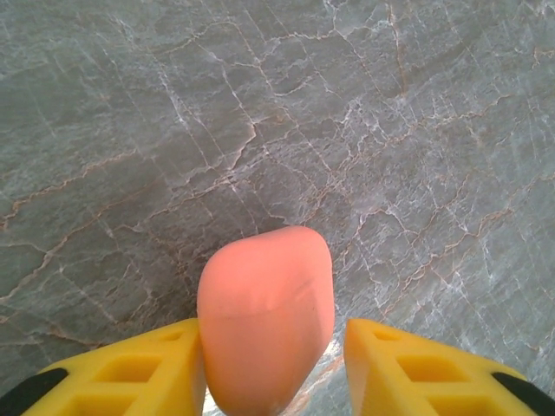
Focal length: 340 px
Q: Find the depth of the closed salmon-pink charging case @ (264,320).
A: around 7.4 centimetres
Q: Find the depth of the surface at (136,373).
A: around 6.9 centimetres
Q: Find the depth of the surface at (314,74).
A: around 13.6 centimetres
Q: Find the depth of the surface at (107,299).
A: around 10.3 centimetres
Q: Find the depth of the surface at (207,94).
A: around 11.8 centimetres
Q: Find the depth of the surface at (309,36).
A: around 13.5 centimetres
